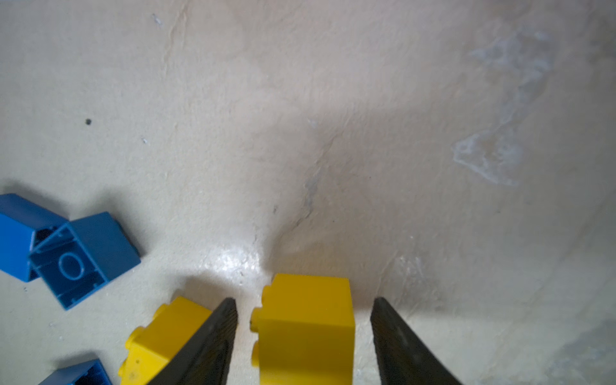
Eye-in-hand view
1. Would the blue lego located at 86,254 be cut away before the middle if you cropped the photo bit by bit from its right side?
No
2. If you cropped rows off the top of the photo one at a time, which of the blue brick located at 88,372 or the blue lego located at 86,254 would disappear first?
The blue lego
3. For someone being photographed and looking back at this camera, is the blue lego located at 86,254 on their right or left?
Right
